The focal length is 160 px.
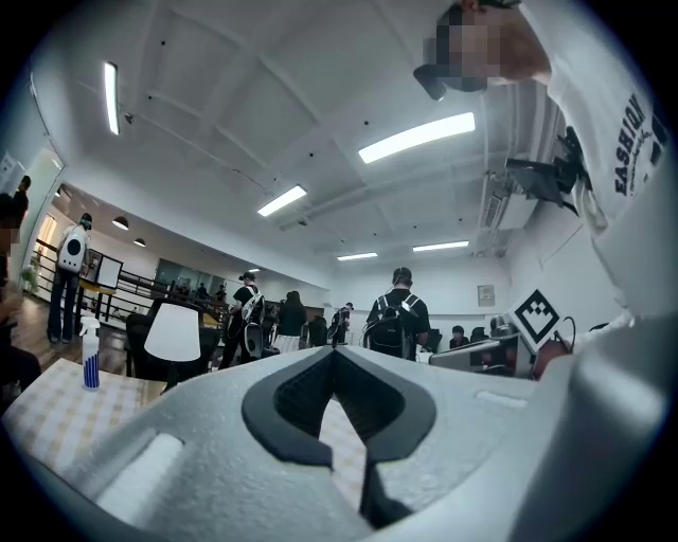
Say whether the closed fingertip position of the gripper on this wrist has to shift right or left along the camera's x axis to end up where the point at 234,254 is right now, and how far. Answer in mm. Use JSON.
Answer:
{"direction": "left", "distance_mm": 2334}

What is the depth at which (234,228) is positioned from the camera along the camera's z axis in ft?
10.975

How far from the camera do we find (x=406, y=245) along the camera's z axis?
13.762ft

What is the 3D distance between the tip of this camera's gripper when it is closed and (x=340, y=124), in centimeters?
272.8

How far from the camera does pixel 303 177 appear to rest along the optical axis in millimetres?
2856

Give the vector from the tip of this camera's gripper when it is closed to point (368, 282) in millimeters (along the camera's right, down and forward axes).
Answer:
(1081, 423, 5227)

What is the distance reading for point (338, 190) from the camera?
3050mm

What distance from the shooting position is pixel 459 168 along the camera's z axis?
1972 millimetres

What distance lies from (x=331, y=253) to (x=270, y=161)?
327.6cm

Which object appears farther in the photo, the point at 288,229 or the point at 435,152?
the point at 288,229

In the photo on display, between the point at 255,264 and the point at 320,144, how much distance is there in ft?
9.875

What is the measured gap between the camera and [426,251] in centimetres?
422.1

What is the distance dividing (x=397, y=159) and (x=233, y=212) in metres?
3.610

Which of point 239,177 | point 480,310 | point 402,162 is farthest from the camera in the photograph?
point 480,310

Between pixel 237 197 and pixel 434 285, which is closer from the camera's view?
pixel 237 197

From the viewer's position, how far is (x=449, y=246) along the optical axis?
301.5cm

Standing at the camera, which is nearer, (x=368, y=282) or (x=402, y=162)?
(x=402, y=162)

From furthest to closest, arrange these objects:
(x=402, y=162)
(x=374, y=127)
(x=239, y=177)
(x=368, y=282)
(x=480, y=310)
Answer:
(x=368, y=282) > (x=480, y=310) > (x=239, y=177) > (x=402, y=162) > (x=374, y=127)

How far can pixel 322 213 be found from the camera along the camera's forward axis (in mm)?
3557

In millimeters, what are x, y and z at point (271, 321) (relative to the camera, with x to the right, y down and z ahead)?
(-1122, 935, 2628)

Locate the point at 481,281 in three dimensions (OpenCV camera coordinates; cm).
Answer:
(392.8, 35.2, 345.5)

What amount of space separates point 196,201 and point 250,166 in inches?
54.68

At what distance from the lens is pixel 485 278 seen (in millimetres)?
3397

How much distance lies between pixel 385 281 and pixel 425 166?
351.4 cm

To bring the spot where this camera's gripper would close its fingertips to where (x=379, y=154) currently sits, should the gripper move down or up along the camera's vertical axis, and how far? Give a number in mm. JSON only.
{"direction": "up", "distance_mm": 1268}

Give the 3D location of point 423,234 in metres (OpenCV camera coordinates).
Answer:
(2.255, -0.870, 3.804)

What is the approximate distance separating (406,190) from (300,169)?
78.50 inches
